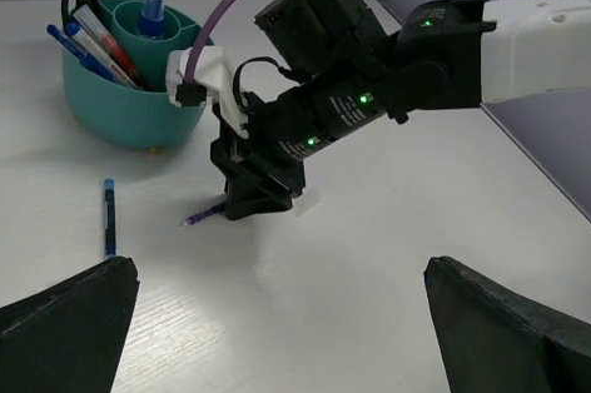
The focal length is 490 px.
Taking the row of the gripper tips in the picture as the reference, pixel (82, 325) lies below it.
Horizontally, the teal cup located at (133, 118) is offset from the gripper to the left.
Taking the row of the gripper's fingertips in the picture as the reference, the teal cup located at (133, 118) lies above it.
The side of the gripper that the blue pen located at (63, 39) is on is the left.
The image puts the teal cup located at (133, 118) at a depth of 18 inches.
